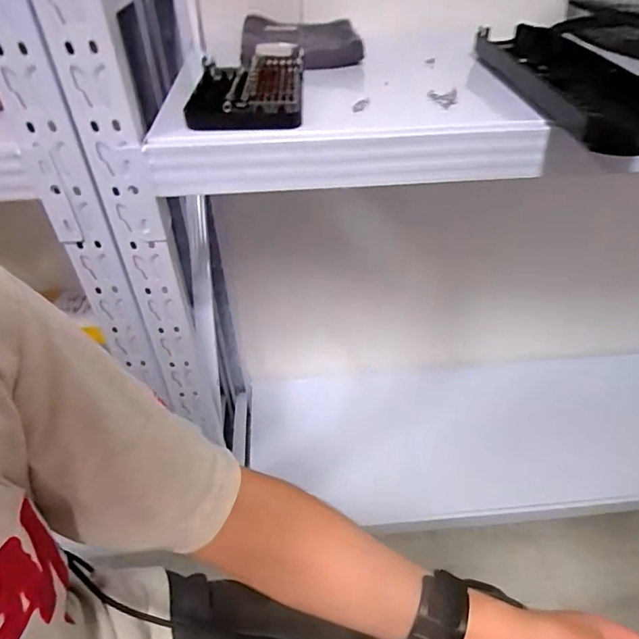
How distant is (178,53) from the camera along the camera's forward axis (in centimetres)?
69.7

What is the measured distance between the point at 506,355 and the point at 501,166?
34.79 inches

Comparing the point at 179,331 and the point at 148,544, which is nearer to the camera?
the point at 148,544

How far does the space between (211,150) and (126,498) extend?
11.67 inches

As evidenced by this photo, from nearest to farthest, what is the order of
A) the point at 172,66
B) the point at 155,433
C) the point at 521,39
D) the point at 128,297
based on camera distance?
the point at 155,433
the point at 128,297
the point at 521,39
the point at 172,66

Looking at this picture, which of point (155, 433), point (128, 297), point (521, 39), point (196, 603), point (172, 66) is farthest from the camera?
point (172, 66)

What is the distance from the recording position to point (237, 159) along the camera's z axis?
43.3 centimetres

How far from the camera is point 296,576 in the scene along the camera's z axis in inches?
14.22

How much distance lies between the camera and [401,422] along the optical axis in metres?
1.123

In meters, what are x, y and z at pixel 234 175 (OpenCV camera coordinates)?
(-0.080, -0.134, 0.442)

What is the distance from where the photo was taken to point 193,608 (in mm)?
432

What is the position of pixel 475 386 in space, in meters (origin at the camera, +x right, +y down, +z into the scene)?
(0.384, 0.163, 1.161)

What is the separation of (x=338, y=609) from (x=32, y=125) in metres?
0.469

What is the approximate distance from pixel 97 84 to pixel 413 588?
1.540 feet

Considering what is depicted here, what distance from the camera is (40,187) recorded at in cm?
44.5

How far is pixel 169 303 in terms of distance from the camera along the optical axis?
1.774ft

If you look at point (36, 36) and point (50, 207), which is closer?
point (36, 36)

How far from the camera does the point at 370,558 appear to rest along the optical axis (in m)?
0.362

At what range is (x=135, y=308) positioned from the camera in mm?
549

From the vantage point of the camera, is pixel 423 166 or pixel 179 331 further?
pixel 179 331

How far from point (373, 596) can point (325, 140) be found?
379 millimetres

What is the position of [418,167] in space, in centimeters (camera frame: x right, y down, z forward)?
(9.6, -14.8, 45.8)

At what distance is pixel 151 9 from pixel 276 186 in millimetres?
405
